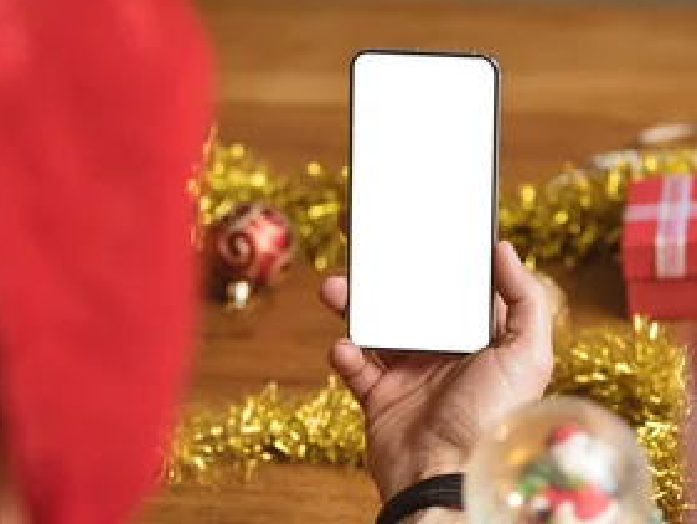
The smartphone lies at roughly 142 cm from the camera.
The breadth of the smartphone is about 7 cm.
